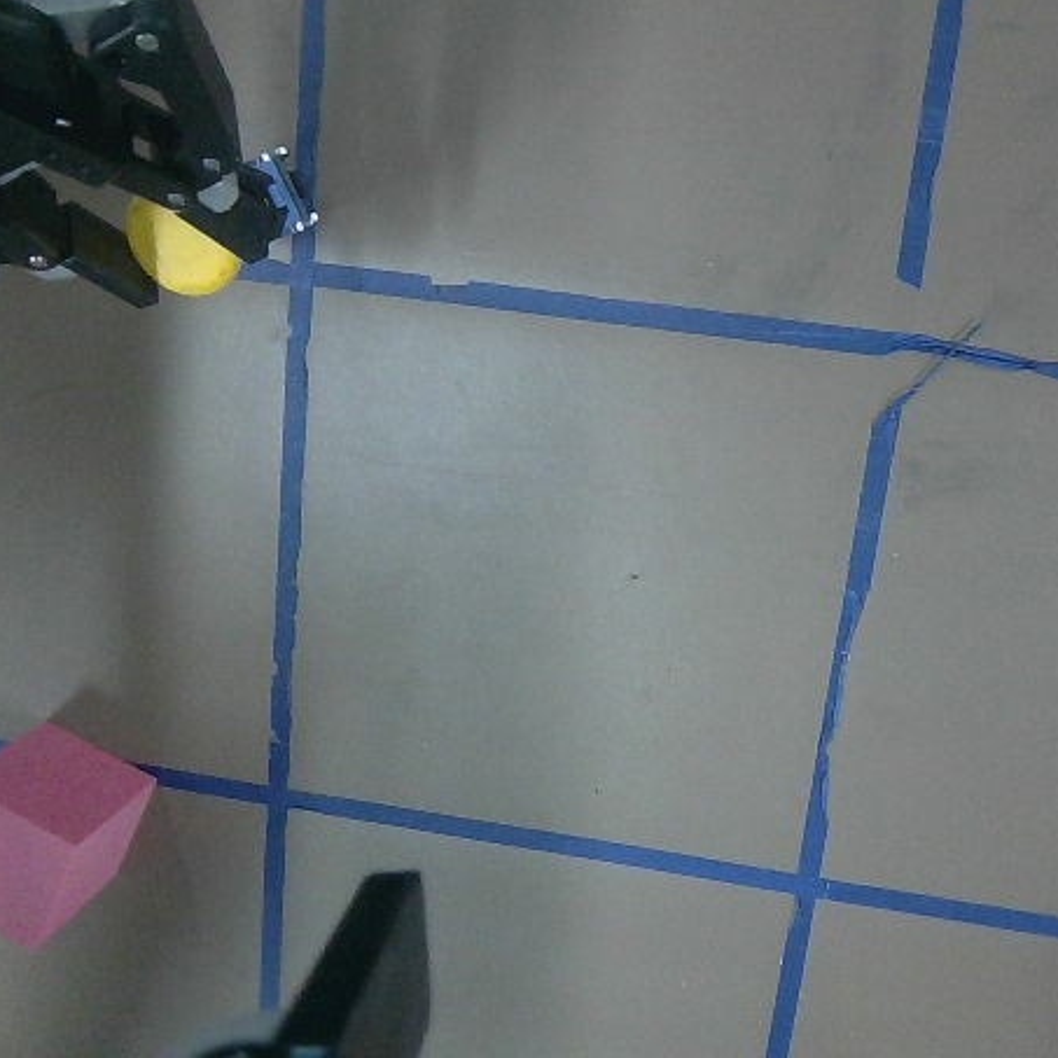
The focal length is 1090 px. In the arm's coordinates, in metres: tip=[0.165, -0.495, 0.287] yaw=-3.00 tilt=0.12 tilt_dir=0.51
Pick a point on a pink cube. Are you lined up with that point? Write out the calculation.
Pink cube: pixel (38, 823)
Spot straight below the gripper: (778, 537)
Gap right in the image ≈ -0.302 m
Gap up in the image ≈ -0.109 m
Image right, in the arm's axes = (cos(yaw), sin(yaw)) = (cos(-3.00), sin(-3.00)) = (-0.990, -0.141)
Image up, in the arm's axes = (-sin(yaw), cos(yaw)) = (0.141, -0.990)
Move = gap right × image right + gap up × image up = -0.302 × (-0.990, -0.141) + (-0.109) × (0.141, -0.990) = (0.284, 0.150) m
Target = tip + move = (0.165, -0.495) + (0.284, 0.150) = (0.449, -0.345) m
Length of the move = √(0.284² + 0.150²) = 0.321 m
Lined up (within 0.02 m)? 0.321 ≥ 0.02, so no
